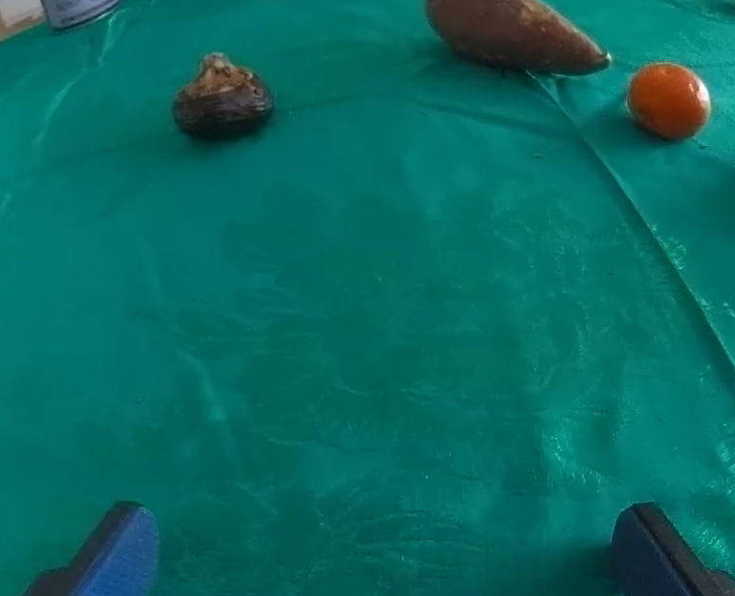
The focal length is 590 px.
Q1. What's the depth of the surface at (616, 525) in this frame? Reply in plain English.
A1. It's about 10.6cm away.

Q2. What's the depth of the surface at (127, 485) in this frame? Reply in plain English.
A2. It's about 12.9cm away.

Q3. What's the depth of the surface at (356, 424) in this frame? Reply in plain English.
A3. It's about 13.5cm away.

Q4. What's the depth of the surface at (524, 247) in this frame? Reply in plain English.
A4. It's about 16.9cm away.

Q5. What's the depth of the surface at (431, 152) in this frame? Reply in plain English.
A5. It's about 20.6cm away.

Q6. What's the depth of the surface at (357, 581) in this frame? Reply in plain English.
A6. It's about 10.9cm away.

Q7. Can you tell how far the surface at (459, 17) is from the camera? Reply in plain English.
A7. Approximately 23.8cm.

